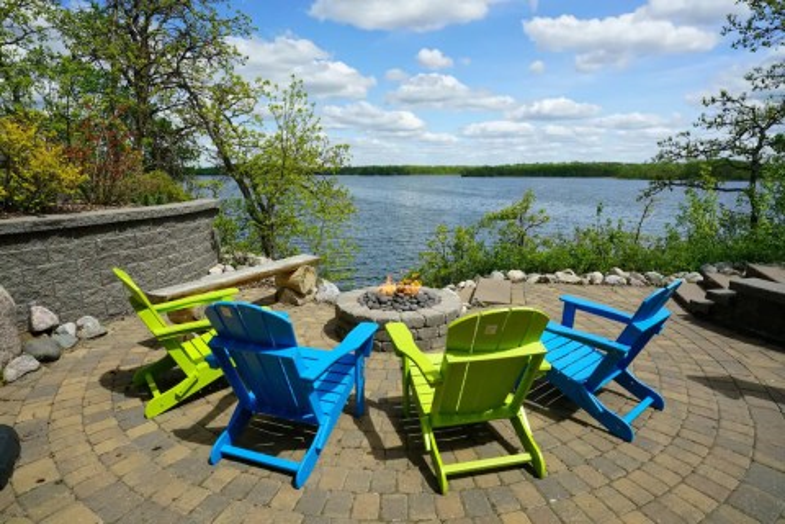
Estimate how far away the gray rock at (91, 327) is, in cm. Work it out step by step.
Opposite edges: (76, 329), (106, 329)
True size ≈ 33.9 cm
Apparent size = 106 - 76 = 30 px
Focal length ≈ 430 px
Distance from the camera = focal length * true size / apparent size = 430 * 33.9 / 30 = 485.9 cm
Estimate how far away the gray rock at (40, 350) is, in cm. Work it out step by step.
Opposite edges: (23, 348), (62, 348)
True size ≈ 38.1 cm
Apparent size = 62 - 23 = 39 px
Distance from the camera = focal length * true size / apparent size = 430 * 38.1 / 39 = 420.1 cm
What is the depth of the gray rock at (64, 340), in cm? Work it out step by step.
Opposite edges: (52, 338), (78, 338)
True size ≈ 27.0 cm
Apparent size = 78 - 52 = 26 px
Distance from the camera = focal length * true size / apparent size = 430 * 27.0 / 26 = 446.5 cm
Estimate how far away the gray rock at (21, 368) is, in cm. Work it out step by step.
Opposite edges: (2, 379), (39, 361)
True size ≈ 37.5 cm
Apparent size = sqrt((39 - 2)^2 + (379 - 361)^2) = 41 px
Distance from the camera = focal length * true size / apparent size = 430 * 37.5 / 41 = 393.3 cm
